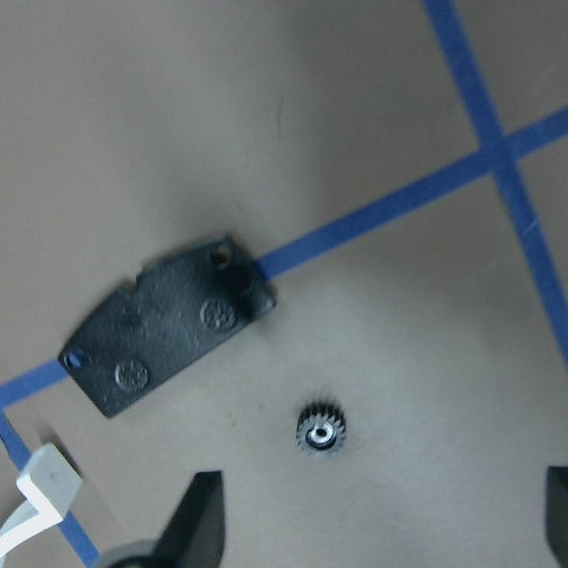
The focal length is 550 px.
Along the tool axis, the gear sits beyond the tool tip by 9 centimetres.
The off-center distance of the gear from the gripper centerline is 2 centimetres left.
